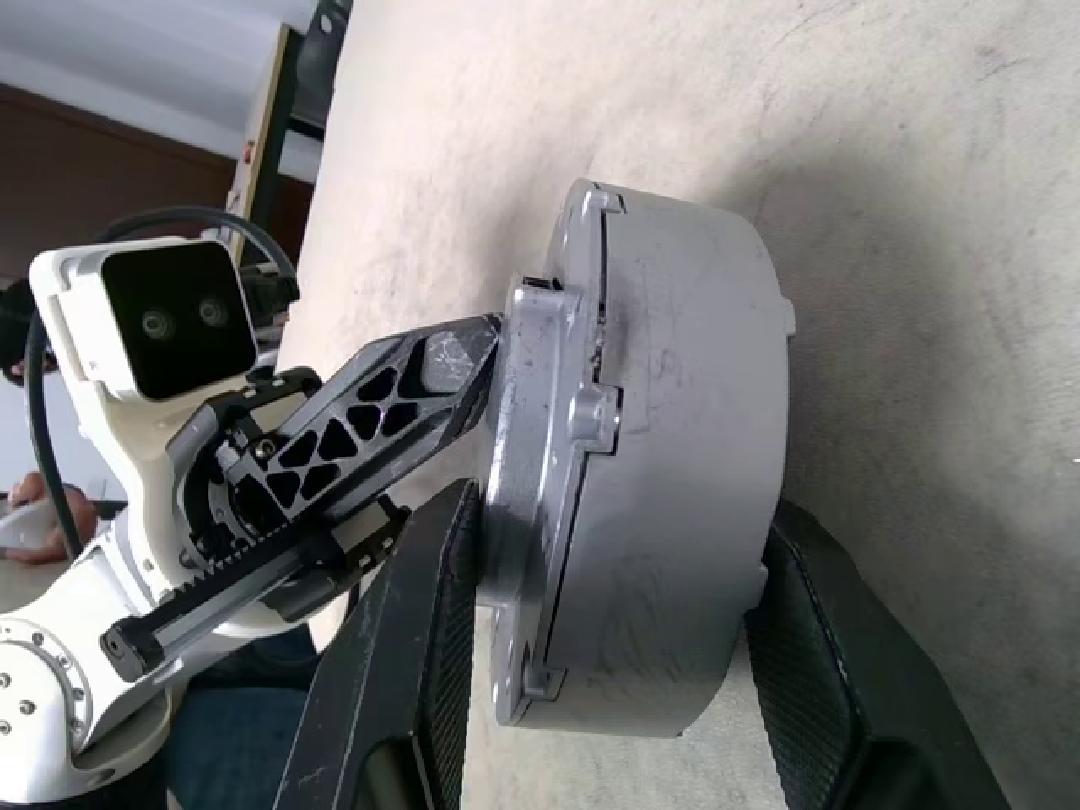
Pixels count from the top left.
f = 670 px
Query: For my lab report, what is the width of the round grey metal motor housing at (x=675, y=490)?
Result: 34 millimetres
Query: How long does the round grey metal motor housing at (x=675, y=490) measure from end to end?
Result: 72 millimetres
